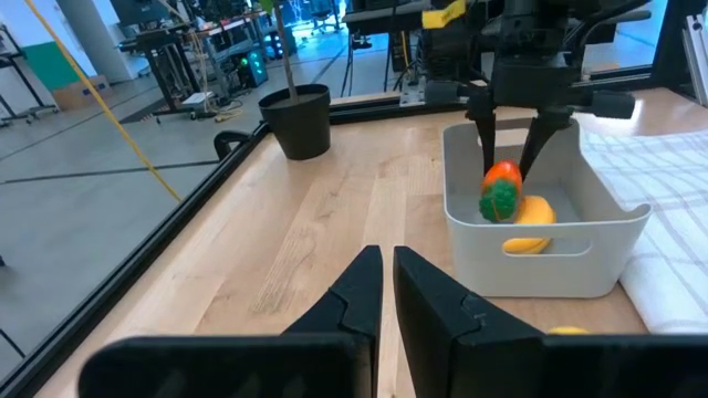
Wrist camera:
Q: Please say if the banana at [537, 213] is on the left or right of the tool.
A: I'm going with right.
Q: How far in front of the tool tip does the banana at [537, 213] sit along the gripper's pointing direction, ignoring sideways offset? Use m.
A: 0.203 meters ahead.
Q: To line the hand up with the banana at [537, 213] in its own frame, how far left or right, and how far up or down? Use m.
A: Shift 0.152 meters right and 0.064 meters down.
